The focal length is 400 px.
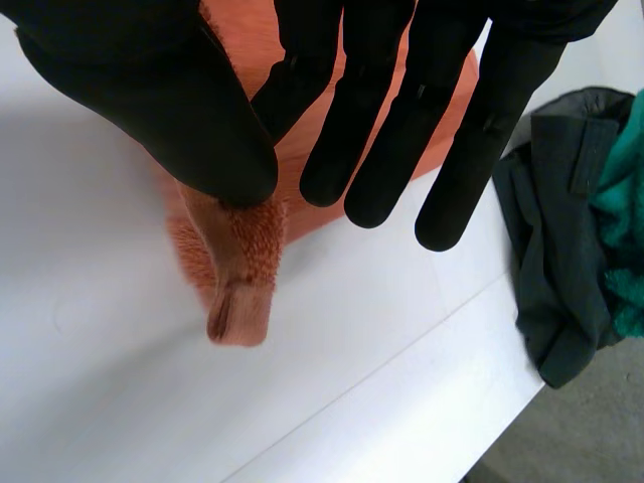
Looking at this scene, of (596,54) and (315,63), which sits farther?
(596,54)

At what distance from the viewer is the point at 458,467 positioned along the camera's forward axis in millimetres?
312

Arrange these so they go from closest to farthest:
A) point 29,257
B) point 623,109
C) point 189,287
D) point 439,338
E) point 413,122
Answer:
point 413,122, point 29,257, point 189,287, point 439,338, point 623,109

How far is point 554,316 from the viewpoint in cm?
33.3

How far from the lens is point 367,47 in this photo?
12.6 cm

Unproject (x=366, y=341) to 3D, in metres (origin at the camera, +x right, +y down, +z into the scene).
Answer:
(0.032, 0.069, 0.266)

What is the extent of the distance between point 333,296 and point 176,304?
9.7cm

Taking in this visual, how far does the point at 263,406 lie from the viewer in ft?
0.740

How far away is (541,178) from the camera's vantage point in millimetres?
307

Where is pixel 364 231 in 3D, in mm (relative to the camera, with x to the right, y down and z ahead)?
(31, -4, 269)

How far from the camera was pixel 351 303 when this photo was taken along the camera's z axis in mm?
261

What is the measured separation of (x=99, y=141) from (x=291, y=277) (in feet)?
0.402

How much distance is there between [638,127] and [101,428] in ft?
1.519

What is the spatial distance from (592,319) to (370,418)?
18.9 centimetres

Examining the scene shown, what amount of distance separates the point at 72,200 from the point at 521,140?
0.363 m

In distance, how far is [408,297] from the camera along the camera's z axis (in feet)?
0.943

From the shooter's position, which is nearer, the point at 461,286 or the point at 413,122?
the point at 413,122

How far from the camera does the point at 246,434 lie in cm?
21.9

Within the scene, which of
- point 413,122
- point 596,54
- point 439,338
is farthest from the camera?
point 596,54

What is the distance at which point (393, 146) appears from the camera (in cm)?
13.2

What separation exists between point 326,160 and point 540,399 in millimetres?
1057

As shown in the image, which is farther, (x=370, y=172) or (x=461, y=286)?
(x=461, y=286)

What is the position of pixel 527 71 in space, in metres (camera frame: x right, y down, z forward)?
(0.057, -0.046, 0.108)
